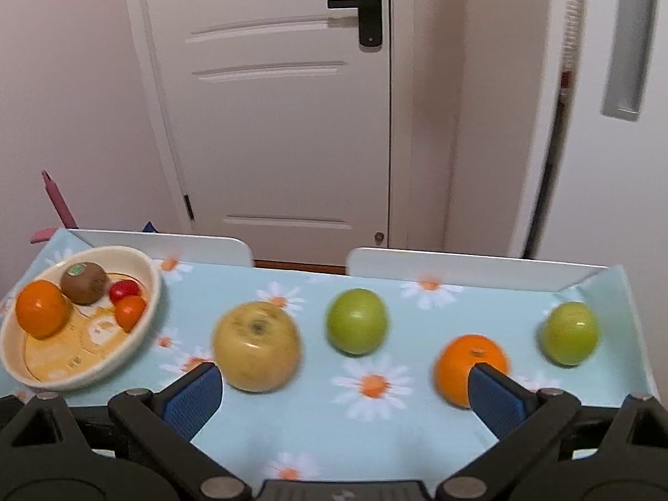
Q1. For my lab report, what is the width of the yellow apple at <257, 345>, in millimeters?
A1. 69 millimeters

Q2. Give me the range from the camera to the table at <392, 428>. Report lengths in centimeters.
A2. 29.4 centimeters

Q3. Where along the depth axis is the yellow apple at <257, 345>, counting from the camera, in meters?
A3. 0.294 meters

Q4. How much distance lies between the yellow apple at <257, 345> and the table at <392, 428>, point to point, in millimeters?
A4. 118 millimeters

